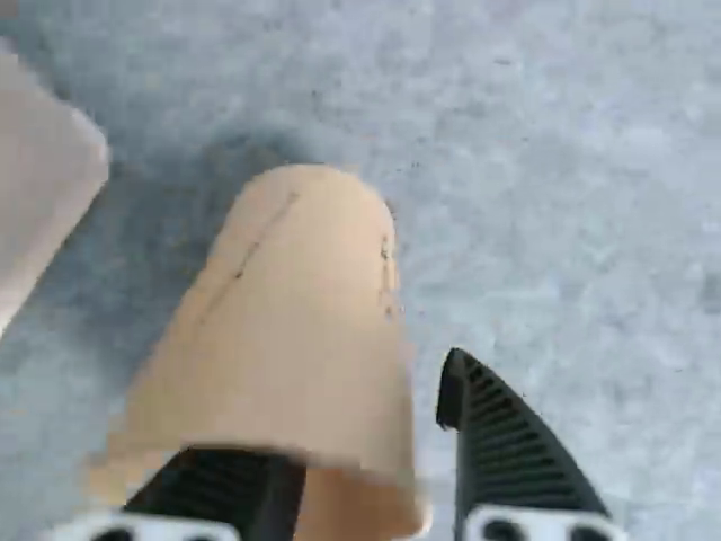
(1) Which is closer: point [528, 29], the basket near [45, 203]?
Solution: the basket near [45, 203]
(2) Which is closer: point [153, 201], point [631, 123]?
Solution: point [153, 201]
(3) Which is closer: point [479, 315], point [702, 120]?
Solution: point [479, 315]
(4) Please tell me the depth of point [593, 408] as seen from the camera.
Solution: 21.1 centimeters
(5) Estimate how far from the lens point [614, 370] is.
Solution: 21.5 centimeters
